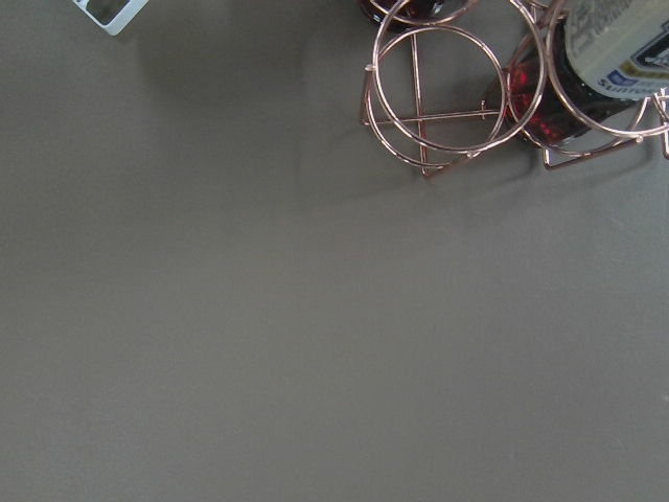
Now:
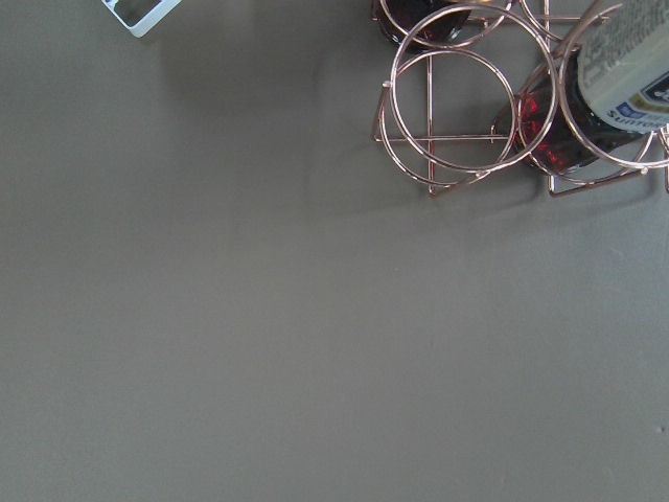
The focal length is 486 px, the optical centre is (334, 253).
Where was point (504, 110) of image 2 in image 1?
[493, 84]
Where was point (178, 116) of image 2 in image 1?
[161, 114]
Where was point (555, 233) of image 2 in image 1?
[553, 207]
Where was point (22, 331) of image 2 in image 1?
[23, 342]
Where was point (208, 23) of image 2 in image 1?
[184, 16]
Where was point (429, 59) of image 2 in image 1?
[412, 37]
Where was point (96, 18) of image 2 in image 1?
[69, 18]
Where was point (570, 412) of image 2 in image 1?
[577, 386]
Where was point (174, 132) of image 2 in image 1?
[158, 131]
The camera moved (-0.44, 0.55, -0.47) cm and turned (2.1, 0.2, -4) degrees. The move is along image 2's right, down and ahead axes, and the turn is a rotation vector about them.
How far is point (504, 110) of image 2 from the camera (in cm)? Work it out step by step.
In image 1: (493, 84)
Lens distortion: small
Without the rotation = (493, 84) rotated by (-2.1, -0.2, 4) degrees = (500, 115)
Shift in y = 115 − 110 = 5 px, too small to triangulate
Estimated depth ≈ 36.0 cm
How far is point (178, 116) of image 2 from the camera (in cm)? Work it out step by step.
In image 1: (161, 114)
Lens distortion: small
Without the rotation = (161, 114) rotated by (-2.1, -0.2, 4) degrees = (170, 121)
Shift in x = 170 − 178 = -8 px, too small to triangulate
Estimated depth ≈ 36.4 cm
